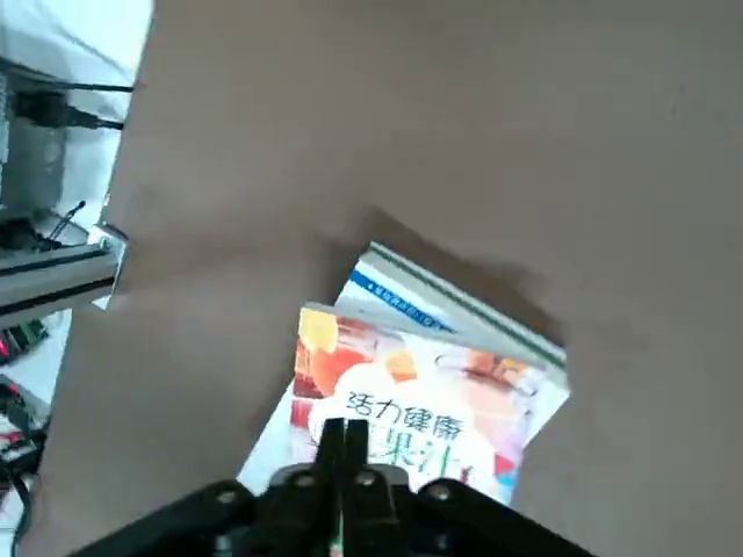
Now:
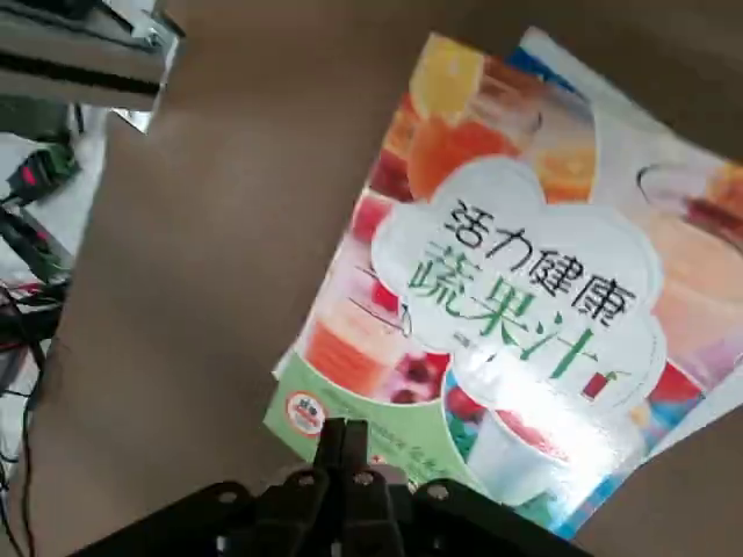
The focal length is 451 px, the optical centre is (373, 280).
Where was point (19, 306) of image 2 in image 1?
[1, 455]
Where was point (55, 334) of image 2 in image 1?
[37, 472]
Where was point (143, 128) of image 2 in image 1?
[104, 305]
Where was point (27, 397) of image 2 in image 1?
[14, 530]
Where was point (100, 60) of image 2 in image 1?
[73, 279]
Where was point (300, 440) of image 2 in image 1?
hidden
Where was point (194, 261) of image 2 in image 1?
[161, 398]
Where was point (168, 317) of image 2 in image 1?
[145, 442]
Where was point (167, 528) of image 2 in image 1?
on the gripper
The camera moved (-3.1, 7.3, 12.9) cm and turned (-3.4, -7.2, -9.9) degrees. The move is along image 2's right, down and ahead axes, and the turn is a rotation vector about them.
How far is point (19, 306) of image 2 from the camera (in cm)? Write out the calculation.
In image 1: (1, 455)
Lens distortion: small
With the camera's turn undone = (1, 455) rotated by (3.4, 7.2, 9.9) degrees = (73, 356)
Parallax in x = 73 - 19 = 54 px
Pixels from centre = 73 - 373 = -300 px
Depth = (focal length × move right - pixels from centre × move ahead) / parallax = (451 × (-3.1) - (-300) × 12.9) / 54 = (-1398.1 - (-3870)) / 54 = 2471.9 / 54 = 45.8 cm
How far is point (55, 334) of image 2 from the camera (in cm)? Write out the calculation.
In image 1: (37, 472)
Lens distortion: small
With the camera's turn undone = (37, 472) rotated by (3.4, 7.2, 9.9) degrees = (101, 378)
Parallax in x = 101 - 55 = 46 px
Pixels from centre = 101 - 373 = -272 px
Depth = (focal length × move right - pixels from centre × move ahead) / parallax = (451 × (-3.1) - (-272) × 12.9) / 46 = (-1398.1 - (-3508.8)) / 46 = 2110.7 / 46 = 45.9 cm
